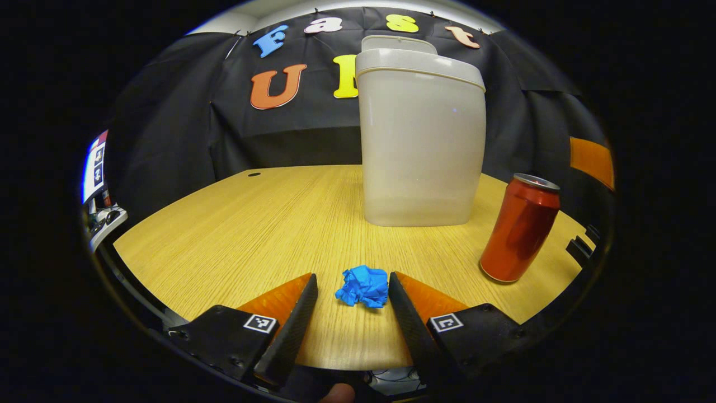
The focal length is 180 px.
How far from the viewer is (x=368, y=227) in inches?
10.29

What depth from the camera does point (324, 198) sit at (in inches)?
14.85

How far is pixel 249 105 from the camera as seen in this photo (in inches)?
23.86

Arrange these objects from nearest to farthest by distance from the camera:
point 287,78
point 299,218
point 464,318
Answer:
point 464,318 → point 299,218 → point 287,78

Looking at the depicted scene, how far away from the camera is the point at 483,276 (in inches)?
5.66

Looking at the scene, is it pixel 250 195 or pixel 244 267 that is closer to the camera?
pixel 244 267

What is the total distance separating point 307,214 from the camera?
30.2cm

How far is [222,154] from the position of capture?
0.698 meters

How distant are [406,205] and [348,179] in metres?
0.301

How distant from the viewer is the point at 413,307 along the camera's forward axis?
0.090 metres

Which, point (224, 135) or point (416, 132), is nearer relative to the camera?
point (416, 132)

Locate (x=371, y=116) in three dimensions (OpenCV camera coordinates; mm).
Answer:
(18, -122, 189)

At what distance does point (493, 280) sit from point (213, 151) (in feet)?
3.615

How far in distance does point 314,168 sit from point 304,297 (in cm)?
62.5

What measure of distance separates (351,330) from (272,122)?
2.752 feet

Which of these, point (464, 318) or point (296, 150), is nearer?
point (464, 318)

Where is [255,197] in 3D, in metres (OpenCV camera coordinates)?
(-0.238, -0.022, 0.377)

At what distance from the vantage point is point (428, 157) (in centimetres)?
20.0

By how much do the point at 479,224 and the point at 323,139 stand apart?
63.9 cm

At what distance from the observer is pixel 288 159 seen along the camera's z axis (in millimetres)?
714

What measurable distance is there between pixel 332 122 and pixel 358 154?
0.612 ft

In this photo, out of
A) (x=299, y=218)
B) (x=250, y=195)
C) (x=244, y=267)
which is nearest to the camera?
(x=244, y=267)

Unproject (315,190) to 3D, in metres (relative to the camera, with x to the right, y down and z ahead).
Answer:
(-0.099, -0.044, 0.429)
